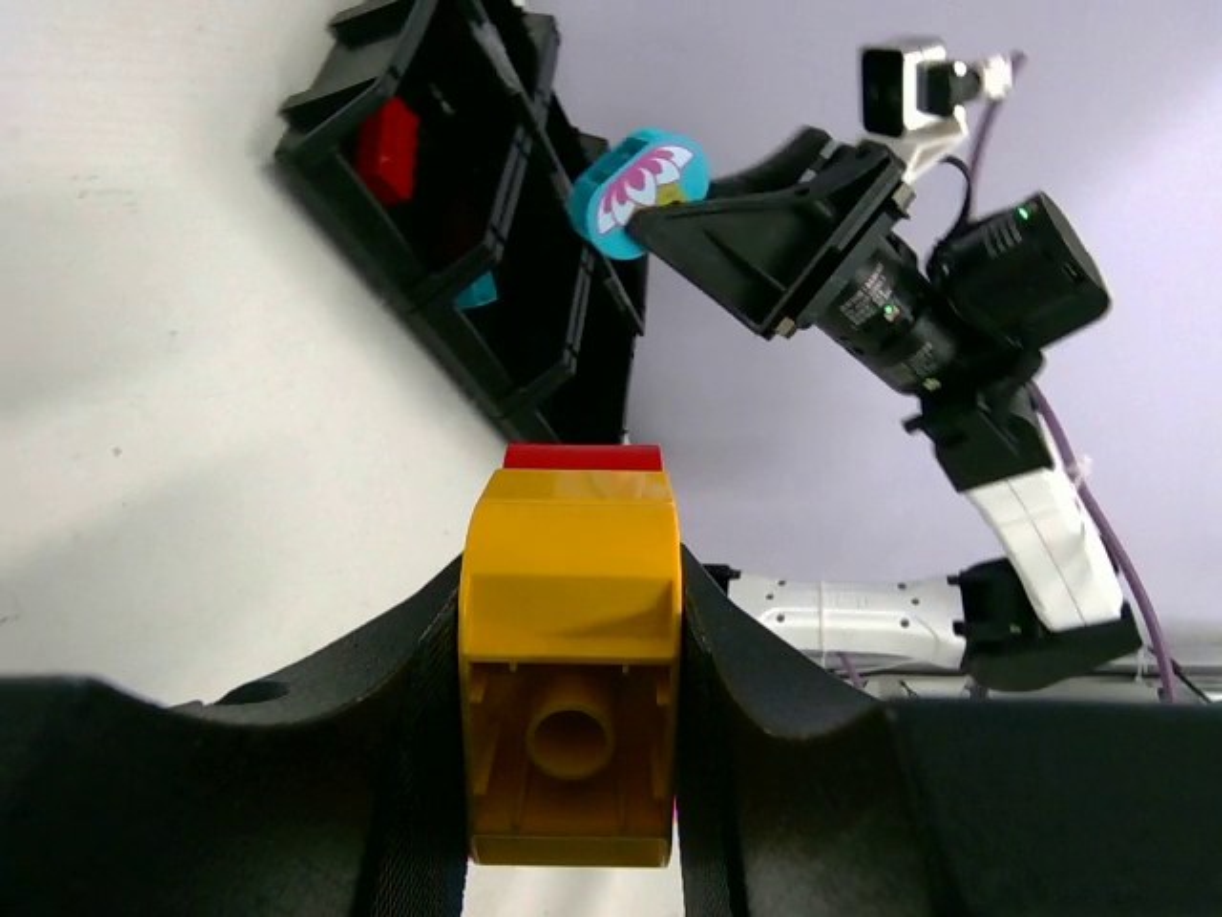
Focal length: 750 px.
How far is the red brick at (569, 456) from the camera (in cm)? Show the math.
Real size: about 3.0 cm
Edges: (505, 455), (661, 458)
Apparent size = sqrt((661 - 505)^2 + (458 - 455)^2) = 156 px
Distance = focal length * real size / apparent size = 750 * 3.0 / 156 = 14.4 cm
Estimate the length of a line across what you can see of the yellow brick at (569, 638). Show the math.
Real size: about 7.1 cm
Edges: (565, 864), (573, 447)
Apparent size = sqrt((573 - 565)^2 + (864 - 447)^2) = 417 px
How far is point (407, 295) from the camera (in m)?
0.47
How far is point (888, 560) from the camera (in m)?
0.93
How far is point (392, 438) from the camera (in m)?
0.49
